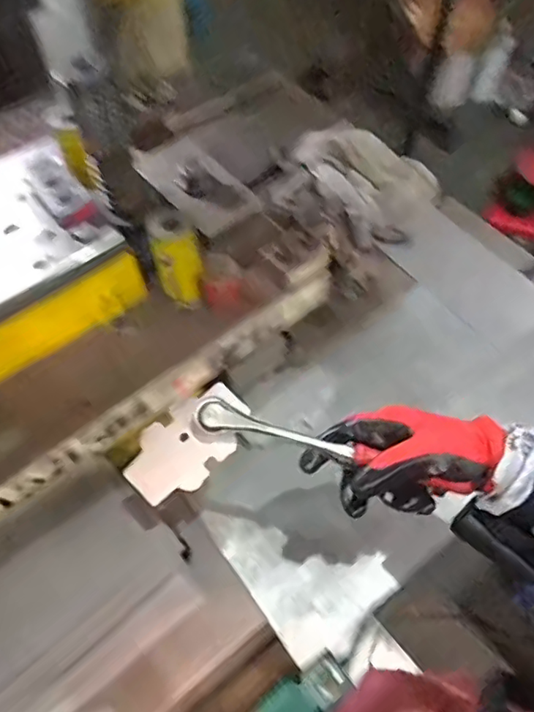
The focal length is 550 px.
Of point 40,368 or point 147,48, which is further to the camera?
point 147,48

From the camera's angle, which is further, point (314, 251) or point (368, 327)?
point (368, 327)

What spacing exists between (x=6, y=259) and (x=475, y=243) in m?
0.61

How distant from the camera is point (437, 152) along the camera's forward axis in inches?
94.79

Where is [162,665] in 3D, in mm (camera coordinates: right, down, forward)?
(-99, 291, 520)

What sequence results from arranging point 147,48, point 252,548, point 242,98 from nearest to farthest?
point 252,548 → point 147,48 → point 242,98

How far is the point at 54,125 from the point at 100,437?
1.095ft

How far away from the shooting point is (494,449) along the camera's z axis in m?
0.41

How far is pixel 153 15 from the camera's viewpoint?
95.1 cm

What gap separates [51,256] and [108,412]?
0.15m

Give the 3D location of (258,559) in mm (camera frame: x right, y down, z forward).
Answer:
(-9, 210, 571)

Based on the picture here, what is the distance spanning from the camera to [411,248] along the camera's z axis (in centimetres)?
79.0

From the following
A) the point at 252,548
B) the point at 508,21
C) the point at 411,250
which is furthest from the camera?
the point at 508,21

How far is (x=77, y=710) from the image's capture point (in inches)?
19.29

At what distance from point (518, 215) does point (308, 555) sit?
0.92 metres

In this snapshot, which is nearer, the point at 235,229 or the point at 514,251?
the point at 235,229

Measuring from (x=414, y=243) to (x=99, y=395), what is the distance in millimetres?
497

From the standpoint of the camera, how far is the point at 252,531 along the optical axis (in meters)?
0.58

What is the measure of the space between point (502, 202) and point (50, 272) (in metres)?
0.99

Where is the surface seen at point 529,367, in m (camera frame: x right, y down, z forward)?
(0.332, 0.014, 0.701)

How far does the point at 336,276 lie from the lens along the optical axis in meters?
0.75

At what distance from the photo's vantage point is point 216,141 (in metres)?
1.04

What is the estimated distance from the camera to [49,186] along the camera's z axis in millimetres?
545
